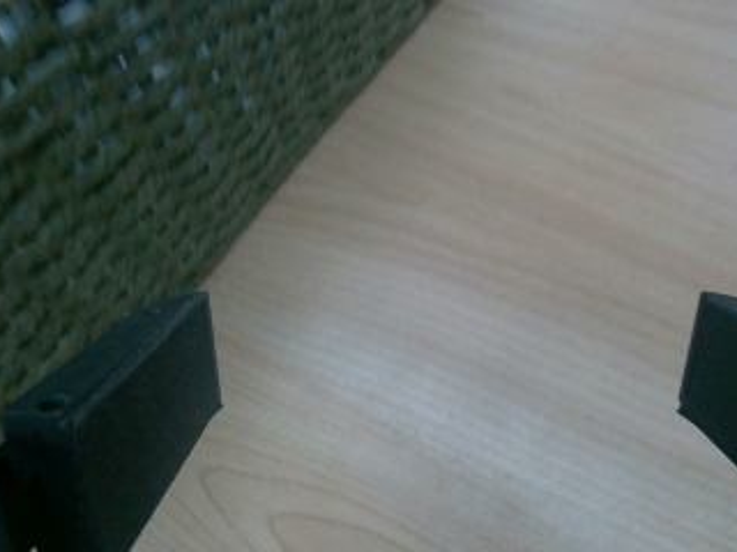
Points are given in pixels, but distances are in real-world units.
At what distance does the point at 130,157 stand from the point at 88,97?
0.86 inches

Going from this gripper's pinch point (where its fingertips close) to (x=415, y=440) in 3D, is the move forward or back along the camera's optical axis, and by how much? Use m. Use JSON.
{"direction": "forward", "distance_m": 0.061}

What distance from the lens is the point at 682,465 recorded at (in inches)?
6.36

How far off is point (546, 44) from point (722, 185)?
12.2cm

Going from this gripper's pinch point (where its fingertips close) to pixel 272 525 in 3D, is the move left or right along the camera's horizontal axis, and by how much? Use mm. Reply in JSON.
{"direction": "left", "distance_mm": 47}

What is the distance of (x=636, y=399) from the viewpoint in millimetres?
174

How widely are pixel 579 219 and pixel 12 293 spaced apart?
0.20 metres

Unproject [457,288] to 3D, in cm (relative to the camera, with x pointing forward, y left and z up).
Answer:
(20.0, -3.6, -0.5)

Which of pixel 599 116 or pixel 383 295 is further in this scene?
pixel 599 116

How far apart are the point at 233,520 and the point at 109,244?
9.6 cm

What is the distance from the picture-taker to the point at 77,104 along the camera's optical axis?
12.7 centimetres

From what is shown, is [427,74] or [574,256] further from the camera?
[427,74]

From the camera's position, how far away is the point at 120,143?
5.65 inches

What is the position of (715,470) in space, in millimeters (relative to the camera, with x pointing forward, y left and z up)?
(160, -118, -66)

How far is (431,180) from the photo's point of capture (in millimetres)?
229

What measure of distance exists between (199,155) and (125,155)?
0.098ft

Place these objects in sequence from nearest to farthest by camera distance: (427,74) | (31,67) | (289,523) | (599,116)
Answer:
(31,67), (289,523), (599,116), (427,74)

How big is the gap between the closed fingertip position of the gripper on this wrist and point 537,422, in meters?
0.09

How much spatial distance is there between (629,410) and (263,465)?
130 millimetres

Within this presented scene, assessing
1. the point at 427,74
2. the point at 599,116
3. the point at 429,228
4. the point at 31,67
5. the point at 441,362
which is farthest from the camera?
the point at 427,74

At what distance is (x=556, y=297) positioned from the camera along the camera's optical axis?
196 mm

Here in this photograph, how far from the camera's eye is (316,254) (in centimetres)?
21.3

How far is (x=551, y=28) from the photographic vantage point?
0.920 feet

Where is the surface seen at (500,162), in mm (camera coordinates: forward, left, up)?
(232, -63, 54)

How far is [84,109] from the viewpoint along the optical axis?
129 mm

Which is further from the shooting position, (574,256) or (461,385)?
(574,256)

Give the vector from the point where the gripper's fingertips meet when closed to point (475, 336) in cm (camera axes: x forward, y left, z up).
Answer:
(7.8, -2.4, -1.5)
